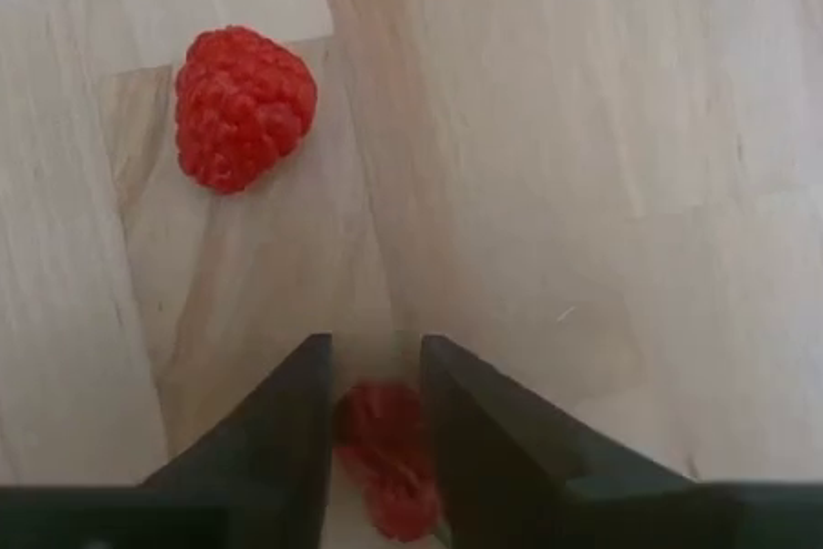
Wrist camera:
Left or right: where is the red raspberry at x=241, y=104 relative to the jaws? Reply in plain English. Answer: The red raspberry at x=241, y=104 lies to the gripper's left.
